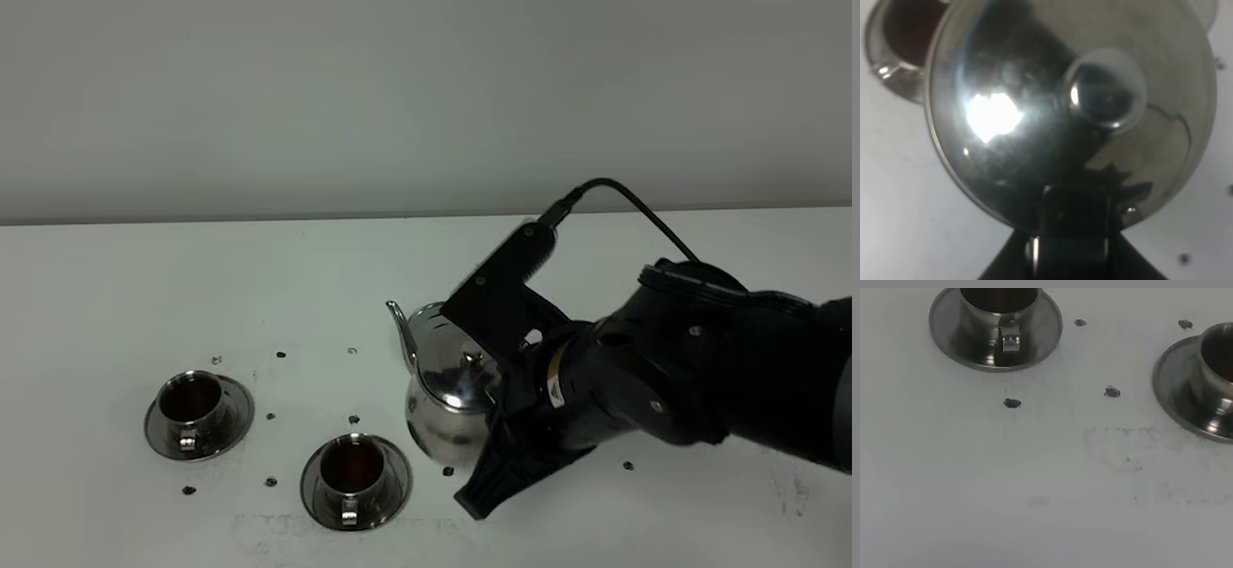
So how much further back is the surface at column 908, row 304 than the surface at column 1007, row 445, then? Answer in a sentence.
How much farther the surface at column 908, row 304 is than the surface at column 1007, row 445 from the camera: 7.3 centimetres.
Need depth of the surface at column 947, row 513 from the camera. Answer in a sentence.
The camera sees the surface at column 947, row 513 at a depth of 42.5 centimetres.
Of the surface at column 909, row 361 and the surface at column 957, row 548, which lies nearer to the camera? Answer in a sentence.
Between the surface at column 957, row 548 and the surface at column 909, row 361, the nearer to the camera turns out to be the surface at column 957, row 548.
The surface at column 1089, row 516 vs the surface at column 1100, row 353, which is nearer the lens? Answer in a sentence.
The nearer to the camera, of the surface at column 1089, row 516 and the surface at column 1100, row 353, is the surface at column 1089, row 516.
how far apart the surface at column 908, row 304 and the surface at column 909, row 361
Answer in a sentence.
The surface at column 908, row 304 and the surface at column 909, row 361 are 6.0 centimetres apart.
